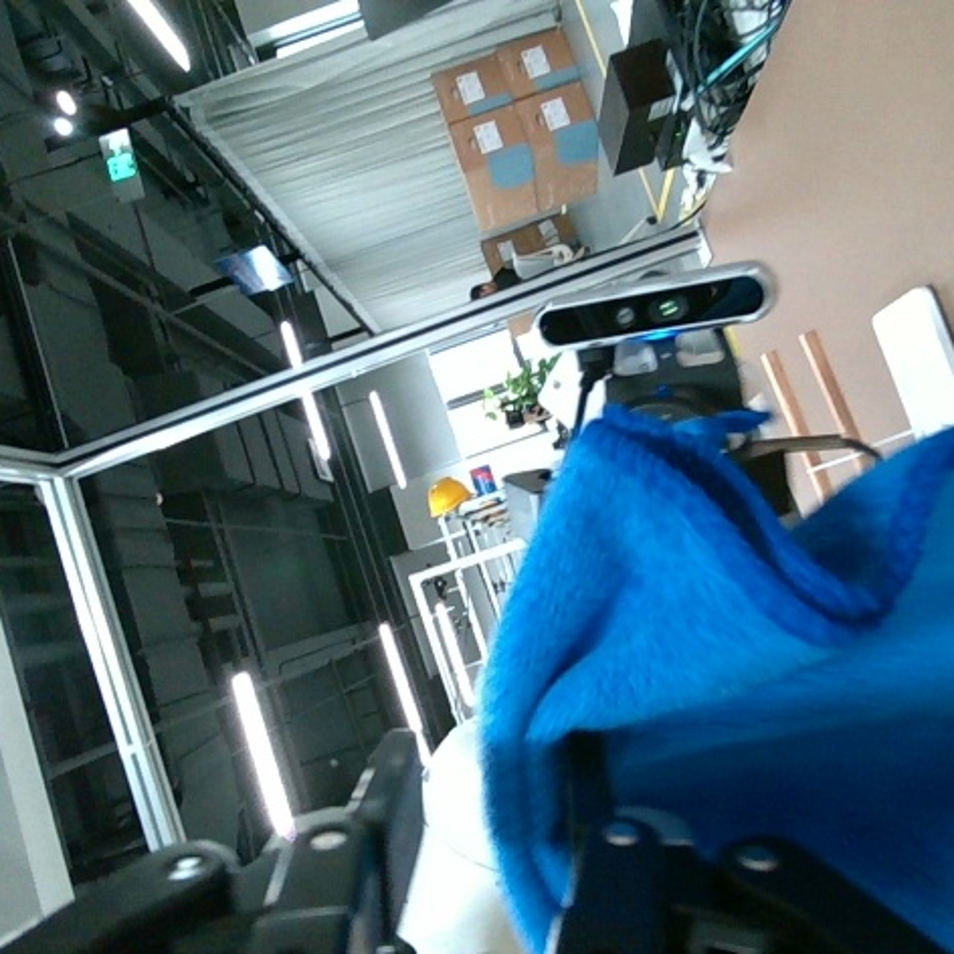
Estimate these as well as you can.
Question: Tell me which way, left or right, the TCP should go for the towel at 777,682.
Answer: right

